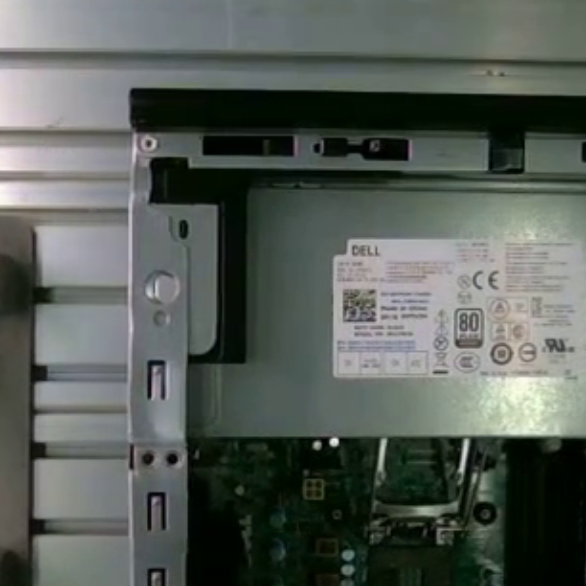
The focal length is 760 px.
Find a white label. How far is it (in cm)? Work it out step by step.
Position in the image: (424, 307)
Edge pixels: (334, 309), (581, 309)
Apparent size = 581 − 334 = 247 px
Real size ≈ 7.7 cm
Distance from the camera = focal length × real size ÷ apparent size = 760 × 7.7 ÷ 247 = 23.7 cm
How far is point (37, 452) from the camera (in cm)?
39.0
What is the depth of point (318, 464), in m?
0.376
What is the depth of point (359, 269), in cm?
23.2
